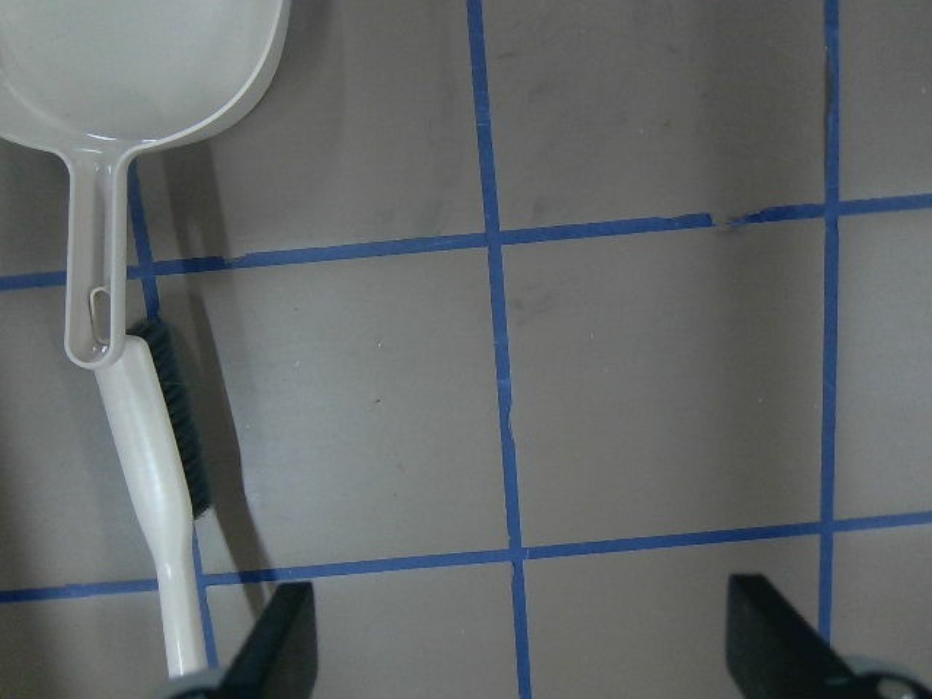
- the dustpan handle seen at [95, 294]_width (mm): 31
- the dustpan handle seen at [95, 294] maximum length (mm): 129
